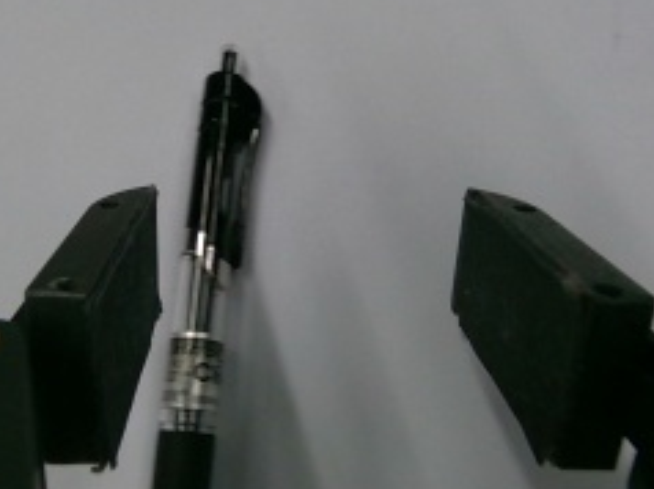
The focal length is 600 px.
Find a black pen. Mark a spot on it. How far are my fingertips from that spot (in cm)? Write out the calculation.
Where the fingertips would meet: pixel (296, 221), depth ≈ 11.2 cm
Black pen: pixel (232, 105), depth ≈ 15.0 cm
Ahead = object depth - fingertip depth = 15.0 - 11.2 = 3.8 cm
Right of the fingertips ≈ -1.3 cm
Down from the fingertips ≈ -2.7 cm
Distance = √(ahead² + right² + down²) = √(3.8² + (-1.3)² + (-2.7)²) = 4.8 cm
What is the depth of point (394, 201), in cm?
14.5
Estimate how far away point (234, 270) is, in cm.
14.2
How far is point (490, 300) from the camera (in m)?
0.090
